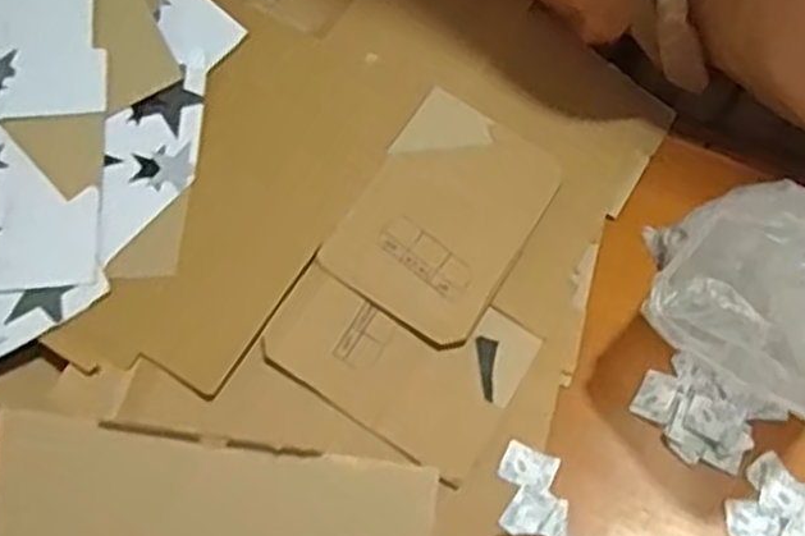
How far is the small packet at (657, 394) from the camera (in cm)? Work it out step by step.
Edge pixels: (667, 373), (646, 420)
Real size ≈ 4.1 cm
Size in the image = √((667 - 646)² + (420 - 373)²) = 51 px
Focal length ≈ 900 px
Distance = focal length × real size / size in the image = 900 × 4.1 / 51 = 72.4 cm
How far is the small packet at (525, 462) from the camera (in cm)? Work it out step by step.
Edge pixels: (501, 456), (554, 480)
Real size ≈ 4.4 cm
Size in the image = √((554 - 501)² + (480 - 456)²) = 58 px
Distance = focal length × real size / size in the image = 900 × 4.4 / 58 = 68.3 cm
